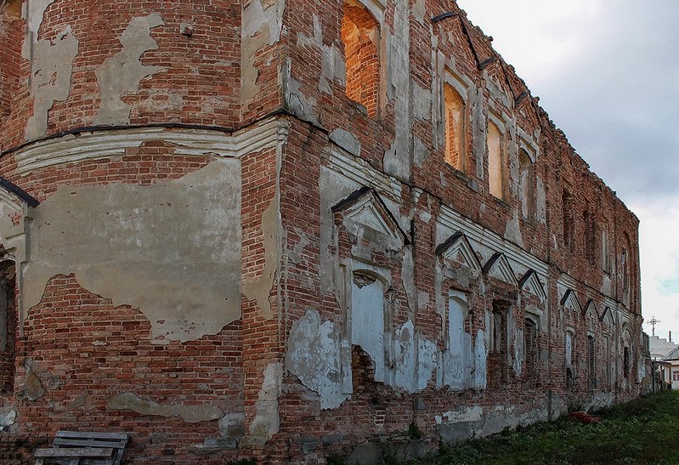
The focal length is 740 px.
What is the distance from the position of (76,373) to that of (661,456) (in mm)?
8509

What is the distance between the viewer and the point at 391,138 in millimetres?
10611

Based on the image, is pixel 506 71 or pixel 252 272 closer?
pixel 252 272

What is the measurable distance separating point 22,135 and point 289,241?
3782mm

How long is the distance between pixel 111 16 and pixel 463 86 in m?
6.91

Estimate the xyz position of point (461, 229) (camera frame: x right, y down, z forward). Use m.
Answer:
(2.09, -0.04, 12.67)

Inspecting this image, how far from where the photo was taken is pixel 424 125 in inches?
457

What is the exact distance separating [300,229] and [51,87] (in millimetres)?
3586

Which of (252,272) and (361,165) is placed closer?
(252,272)

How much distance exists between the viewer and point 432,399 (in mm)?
10992

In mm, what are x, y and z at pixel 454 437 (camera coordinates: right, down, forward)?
(1779, 3176, 11499)

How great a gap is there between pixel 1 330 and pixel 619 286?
20.1 meters

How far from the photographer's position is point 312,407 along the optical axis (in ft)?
26.8

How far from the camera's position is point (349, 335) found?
901cm

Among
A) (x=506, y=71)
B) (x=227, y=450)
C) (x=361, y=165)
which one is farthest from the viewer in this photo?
(x=506, y=71)

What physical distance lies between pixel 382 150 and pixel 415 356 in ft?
9.75

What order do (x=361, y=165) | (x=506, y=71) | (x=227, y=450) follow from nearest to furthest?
(x=227, y=450) → (x=361, y=165) → (x=506, y=71)

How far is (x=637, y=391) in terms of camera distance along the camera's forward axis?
26.0 meters

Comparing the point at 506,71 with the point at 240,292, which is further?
the point at 506,71

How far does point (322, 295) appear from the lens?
8609mm

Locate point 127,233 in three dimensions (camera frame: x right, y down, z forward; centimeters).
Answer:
(-241, 1, 843)

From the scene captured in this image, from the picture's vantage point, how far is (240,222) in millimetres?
8453

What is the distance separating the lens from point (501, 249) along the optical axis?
47.4ft
